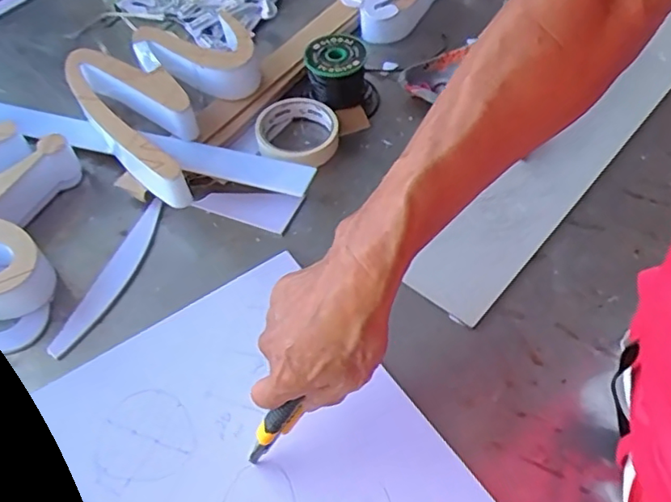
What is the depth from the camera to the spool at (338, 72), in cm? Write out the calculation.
Edge pixels: (334, 34), (334, 110)
Actual size parallel to the image plane ≈ 8.6 cm
Apparent size = 110 - 34 = 76 px
Focal length ≈ 580 px
Depth = focal length × actual size / apparent size = 580 × 8.6 / 76 = 65.6 cm
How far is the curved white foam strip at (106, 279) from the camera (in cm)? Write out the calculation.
Edge pixels: (162, 204), (54, 358)
Actual size parallel to the image plane ≈ 17.7 cm
Apparent size = √((162 - 54)² + (358 - 204)²) = 188 px
Depth = focal length × actual size / apparent size = 580 × 17.7 / 188 = 54.6 cm
